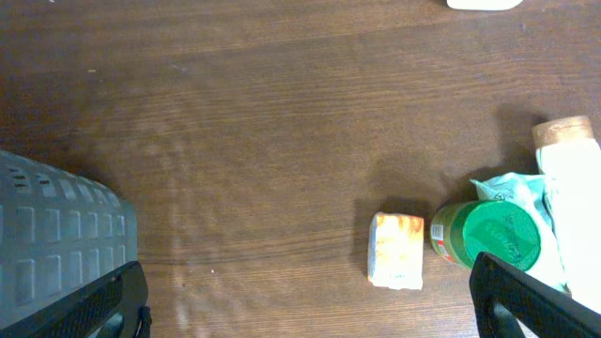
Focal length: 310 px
What's the range from the camera to point column 226, row 266?
35.3 cm
Give me the range from the camera to point column 404, row 136.
36.9 cm
So how far is point column 223, row 65 from point column 226, row 266?
25.3 cm
How far away does point column 223, row 65 sit from the point where this was shot?
39.7 cm
How much distance separates the camera from point column 275, row 210?
36.1 cm
How long would a straight line from point column 275, row 210 to point column 273, row 45 be?
21.4 cm
How far into the scene is point column 171, row 252, counting from the camera?
35.9 cm
Measure the straight-line distance from point column 171, row 252 to point column 60, row 82.
27.7 cm
